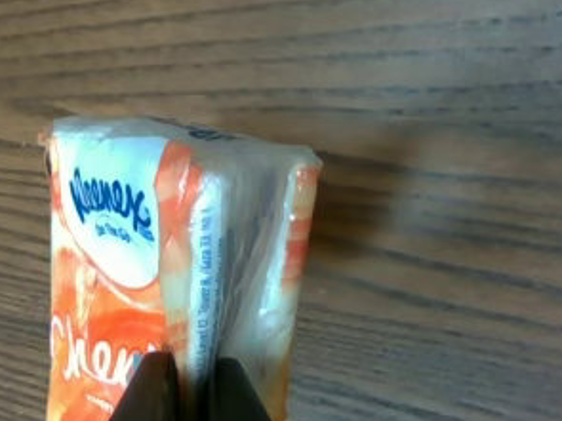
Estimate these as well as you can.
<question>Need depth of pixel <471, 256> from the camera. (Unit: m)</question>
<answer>0.159 m</answer>
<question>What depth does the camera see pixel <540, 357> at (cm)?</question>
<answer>15.8 cm</answer>
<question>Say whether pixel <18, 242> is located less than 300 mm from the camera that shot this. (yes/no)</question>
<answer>yes</answer>
